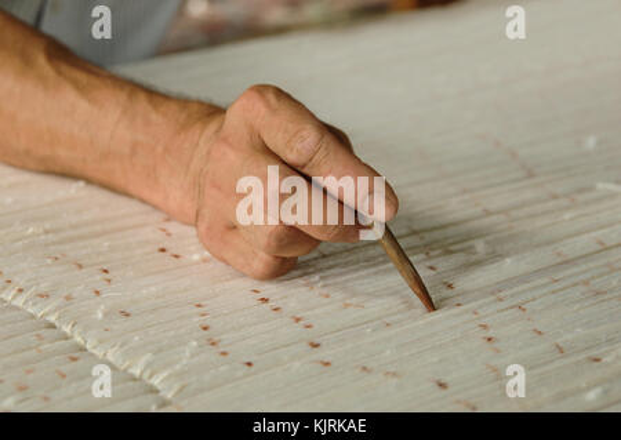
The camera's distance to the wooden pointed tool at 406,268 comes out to 25 in.
